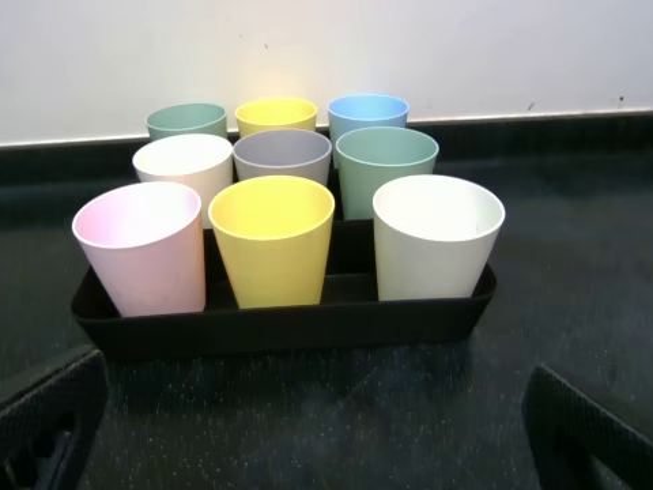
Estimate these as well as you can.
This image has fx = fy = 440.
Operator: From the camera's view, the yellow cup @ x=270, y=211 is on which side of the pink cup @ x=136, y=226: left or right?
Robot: right
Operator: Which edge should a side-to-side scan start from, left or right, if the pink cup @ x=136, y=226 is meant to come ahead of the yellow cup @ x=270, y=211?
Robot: left
